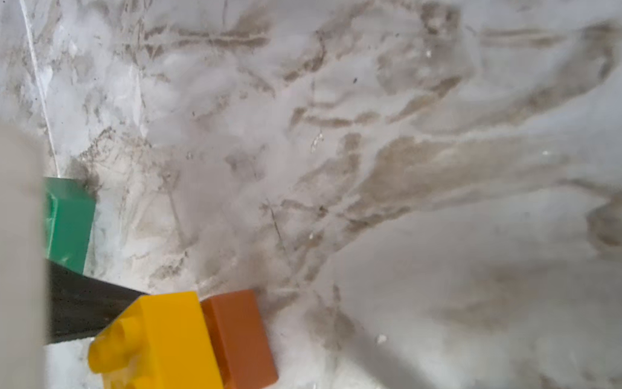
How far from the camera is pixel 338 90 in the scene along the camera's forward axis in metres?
0.125

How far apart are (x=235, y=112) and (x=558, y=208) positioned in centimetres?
10.8

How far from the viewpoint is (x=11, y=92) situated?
29.3cm

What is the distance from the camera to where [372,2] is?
12.0 centimetres

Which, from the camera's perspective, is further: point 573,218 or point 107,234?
point 107,234

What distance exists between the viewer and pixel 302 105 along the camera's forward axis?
0.133m

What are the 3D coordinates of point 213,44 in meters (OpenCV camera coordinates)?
(-0.038, -0.053, 0.161)

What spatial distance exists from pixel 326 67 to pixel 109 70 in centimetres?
13.5

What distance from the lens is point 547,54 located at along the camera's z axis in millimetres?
93

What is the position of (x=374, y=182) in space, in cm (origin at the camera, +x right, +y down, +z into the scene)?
(1.8, -0.3, 11.7)

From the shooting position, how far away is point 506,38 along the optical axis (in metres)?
0.098

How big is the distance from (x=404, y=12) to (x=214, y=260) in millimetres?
103

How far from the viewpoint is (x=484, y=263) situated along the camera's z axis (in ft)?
0.320

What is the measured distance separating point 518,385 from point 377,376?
0.121 ft

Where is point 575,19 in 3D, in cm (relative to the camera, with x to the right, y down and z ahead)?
(5.6, -3.4, 9.0)

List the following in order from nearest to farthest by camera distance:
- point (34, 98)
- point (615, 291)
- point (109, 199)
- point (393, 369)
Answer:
point (615, 291) < point (393, 369) < point (109, 199) < point (34, 98)

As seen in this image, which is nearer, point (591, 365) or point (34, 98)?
point (591, 365)

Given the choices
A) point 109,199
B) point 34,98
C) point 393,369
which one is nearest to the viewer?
point 393,369

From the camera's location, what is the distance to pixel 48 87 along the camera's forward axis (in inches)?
10.06

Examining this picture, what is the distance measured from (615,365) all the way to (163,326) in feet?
0.356

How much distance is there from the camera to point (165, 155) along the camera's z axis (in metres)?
0.178

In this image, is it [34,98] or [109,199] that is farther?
[34,98]
